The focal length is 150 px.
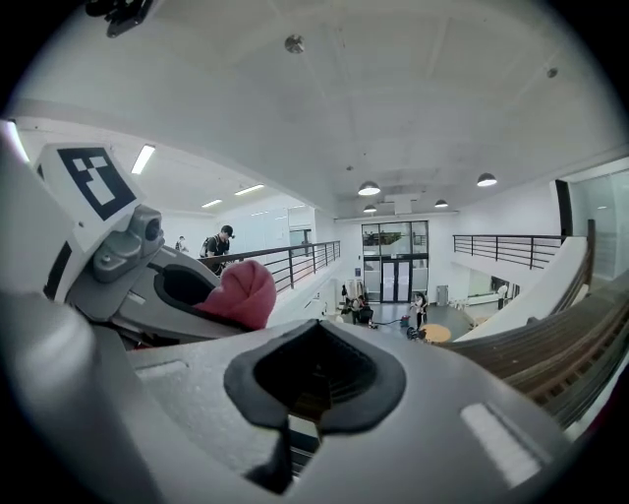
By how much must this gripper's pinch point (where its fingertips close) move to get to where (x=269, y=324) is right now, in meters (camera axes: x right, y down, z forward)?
(-0.670, 0.985, 1.697)

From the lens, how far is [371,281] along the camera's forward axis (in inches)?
297.25

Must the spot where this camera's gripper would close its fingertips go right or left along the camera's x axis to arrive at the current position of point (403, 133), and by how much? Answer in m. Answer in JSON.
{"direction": "right", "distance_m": 2.032}

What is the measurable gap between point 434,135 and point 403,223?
480.1cm

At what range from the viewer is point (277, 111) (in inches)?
83.75

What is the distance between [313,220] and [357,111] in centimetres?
318.9

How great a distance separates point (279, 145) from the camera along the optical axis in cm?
231.5

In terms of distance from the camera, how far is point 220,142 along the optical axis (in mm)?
1261

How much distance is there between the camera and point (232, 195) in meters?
5.76

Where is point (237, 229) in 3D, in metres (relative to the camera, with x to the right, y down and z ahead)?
(-3.541, -0.740, 5.829)

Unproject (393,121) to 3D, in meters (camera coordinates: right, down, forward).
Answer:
(1.622, -2.774, 2.493)

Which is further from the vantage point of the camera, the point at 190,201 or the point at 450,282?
the point at 450,282

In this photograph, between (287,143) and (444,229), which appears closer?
(287,143)

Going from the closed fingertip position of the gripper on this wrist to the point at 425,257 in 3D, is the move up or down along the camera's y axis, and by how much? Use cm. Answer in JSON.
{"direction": "down", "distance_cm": 47.3}

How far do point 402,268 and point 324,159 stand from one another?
6287 millimetres

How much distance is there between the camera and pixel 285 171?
101.28 inches

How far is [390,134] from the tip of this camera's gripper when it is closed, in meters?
4.34

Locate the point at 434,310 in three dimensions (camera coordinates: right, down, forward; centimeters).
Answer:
(552.6, 305.7, 577.8)

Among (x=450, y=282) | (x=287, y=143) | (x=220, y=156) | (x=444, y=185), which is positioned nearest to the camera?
(x=220, y=156)

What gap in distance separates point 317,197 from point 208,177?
3.94 m

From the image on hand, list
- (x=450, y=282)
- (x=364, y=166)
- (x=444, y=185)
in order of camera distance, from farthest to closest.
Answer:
(x=450, y=282)
(x=444, y=185)
(x=364, y=166)

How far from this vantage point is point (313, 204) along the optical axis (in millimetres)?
4064

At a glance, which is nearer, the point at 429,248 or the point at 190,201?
the point at 190,201

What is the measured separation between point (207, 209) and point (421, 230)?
34.290ft

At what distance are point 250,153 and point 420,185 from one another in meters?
6.50

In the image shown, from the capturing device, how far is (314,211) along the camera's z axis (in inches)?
185.77

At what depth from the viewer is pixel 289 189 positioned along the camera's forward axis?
9.008 ft
